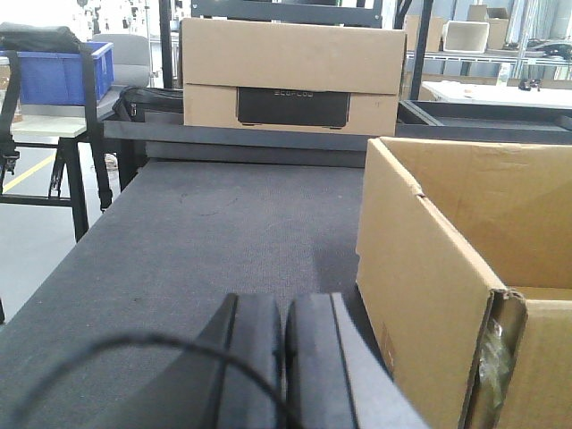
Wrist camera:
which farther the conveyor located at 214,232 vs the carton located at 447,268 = The conveyor
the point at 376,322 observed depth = 479 mm
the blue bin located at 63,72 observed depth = 1404 mm
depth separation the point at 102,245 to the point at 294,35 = 270 mm
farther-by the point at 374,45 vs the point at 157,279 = 370 mm
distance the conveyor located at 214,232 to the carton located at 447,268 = 474 mm
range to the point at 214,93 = 961 mm
